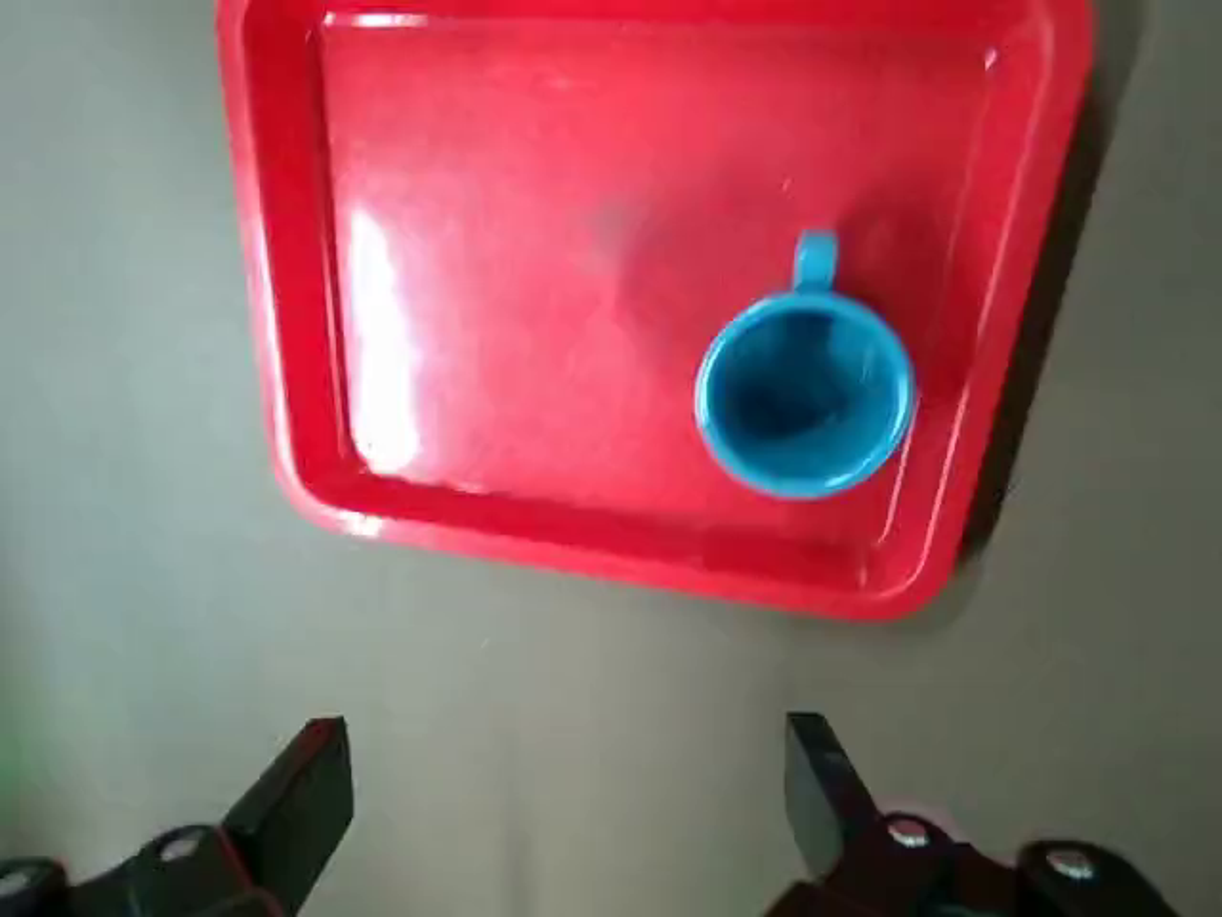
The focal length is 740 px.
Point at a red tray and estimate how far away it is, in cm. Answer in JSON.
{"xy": [575, 554], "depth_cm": 36.3}
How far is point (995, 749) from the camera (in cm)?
38.4
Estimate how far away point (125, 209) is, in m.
0.377
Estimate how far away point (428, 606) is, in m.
0.430
